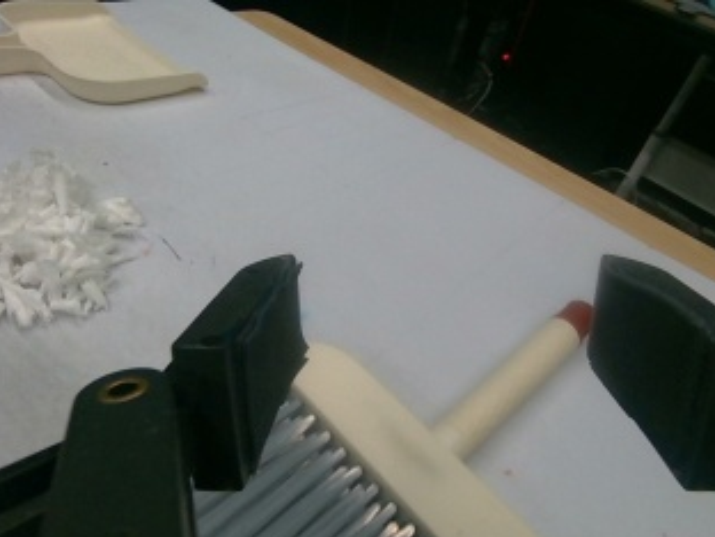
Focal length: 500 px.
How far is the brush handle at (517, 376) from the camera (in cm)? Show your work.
Real size ≈ 2.1 cm
Edges: (504, 363), (533, 392)
Size in pixels = sqrt((533 - 504)^2 + (392 - 363)^2) = 41 px
Depth = focal length * real size / size in pixels = 500 * 2.1 / 41 = 25.6 cm
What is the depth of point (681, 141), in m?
1.443
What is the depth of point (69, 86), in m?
0.372
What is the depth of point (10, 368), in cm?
21.0
